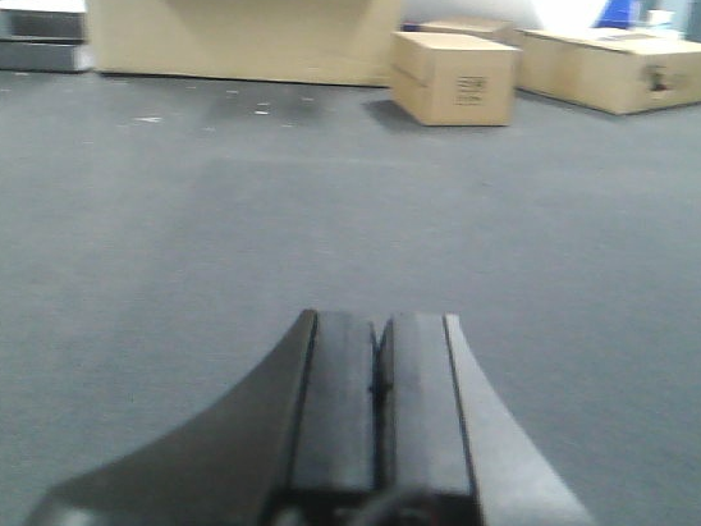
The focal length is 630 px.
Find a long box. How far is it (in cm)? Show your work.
Position in the image: (275, 12)
Edge pixels: (87, 14), (401, 14)
Apparent span = 401 - 87 = 314 px
Actual span ≈ 44.6 cm
Distance = focal length × actual span / apparent span = 630 × 44.6 / 314 = 89.5 cm
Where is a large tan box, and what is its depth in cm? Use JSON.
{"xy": [449, 77], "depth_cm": 77.0}
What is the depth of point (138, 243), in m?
0.45
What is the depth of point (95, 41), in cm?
89.7
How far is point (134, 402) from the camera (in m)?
0.30
